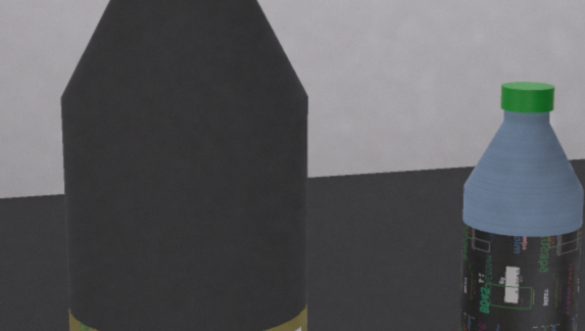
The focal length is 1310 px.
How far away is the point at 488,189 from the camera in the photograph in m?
0.730

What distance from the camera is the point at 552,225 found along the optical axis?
2.374ft

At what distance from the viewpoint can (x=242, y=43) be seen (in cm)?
44.6

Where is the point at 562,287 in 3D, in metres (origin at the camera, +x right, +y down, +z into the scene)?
(0.152, 0.069, 0.735)

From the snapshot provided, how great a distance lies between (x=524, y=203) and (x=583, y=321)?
2147 millimetres

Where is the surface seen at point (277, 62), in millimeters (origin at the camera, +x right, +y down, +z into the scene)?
(-5, -36, 457)

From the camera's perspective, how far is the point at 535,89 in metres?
0.727

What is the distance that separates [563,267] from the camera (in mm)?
733

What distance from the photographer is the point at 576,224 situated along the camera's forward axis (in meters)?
0.735

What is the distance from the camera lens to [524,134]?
0.730 meters

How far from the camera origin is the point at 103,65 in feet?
1.464
